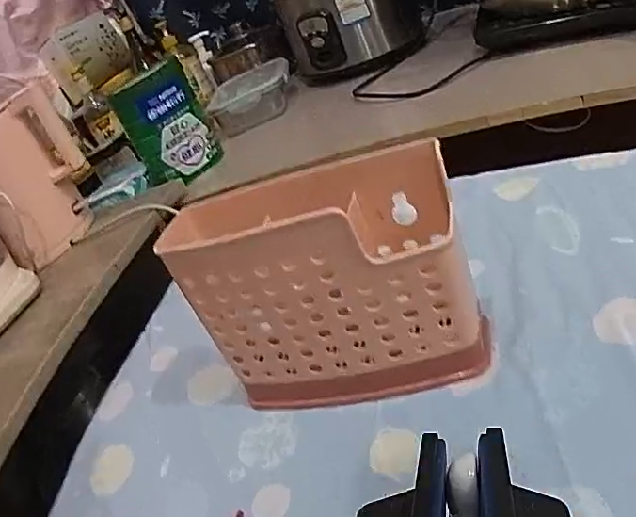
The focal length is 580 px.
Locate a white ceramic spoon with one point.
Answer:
[463, 485]

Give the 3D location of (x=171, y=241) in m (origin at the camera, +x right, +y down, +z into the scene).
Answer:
(-0.100, -0.012, 0.388)

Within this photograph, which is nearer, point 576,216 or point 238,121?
point 576,216

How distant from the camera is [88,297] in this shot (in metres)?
0.654

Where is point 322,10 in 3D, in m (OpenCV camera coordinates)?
(-0.011, -0.413, 0.922)

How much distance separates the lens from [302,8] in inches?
36.86

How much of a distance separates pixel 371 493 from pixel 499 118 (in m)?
0.479

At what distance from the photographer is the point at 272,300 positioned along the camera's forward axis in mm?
363

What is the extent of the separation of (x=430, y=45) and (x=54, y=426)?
869 mm

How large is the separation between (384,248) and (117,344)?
62.4 cm

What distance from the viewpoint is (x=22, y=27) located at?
1078mm

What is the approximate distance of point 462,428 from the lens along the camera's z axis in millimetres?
338

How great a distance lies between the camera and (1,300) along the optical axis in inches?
28.81

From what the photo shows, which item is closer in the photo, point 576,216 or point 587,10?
point 576,216

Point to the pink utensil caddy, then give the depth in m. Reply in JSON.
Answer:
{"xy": [329, 297], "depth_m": 0.352}

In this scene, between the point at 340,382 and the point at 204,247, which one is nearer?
the point at 204,247

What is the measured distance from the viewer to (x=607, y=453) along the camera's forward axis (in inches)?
10.86

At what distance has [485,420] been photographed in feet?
1.100

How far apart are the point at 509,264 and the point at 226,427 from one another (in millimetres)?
256
